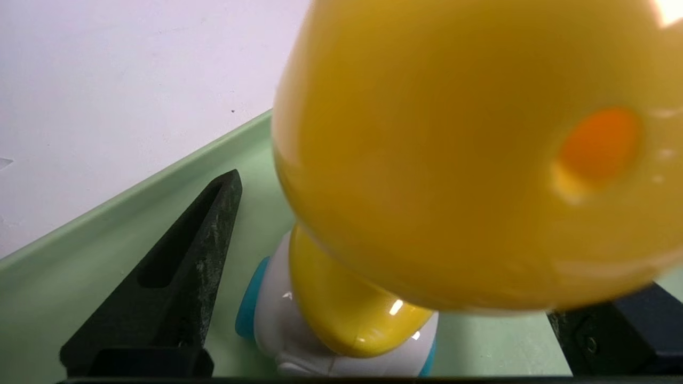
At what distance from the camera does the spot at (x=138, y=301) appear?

7.0 cm

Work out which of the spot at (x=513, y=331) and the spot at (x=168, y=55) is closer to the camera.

the spot at (x=513, y=331)

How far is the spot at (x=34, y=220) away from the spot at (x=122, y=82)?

6.9 cm

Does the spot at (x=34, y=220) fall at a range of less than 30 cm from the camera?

yes

